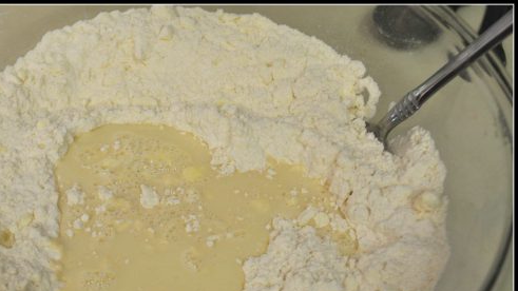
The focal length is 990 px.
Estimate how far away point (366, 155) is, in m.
0.407
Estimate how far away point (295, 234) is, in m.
0.388
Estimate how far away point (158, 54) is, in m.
0.435
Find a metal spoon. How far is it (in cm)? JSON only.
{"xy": [441, 78], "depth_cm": 38.4}
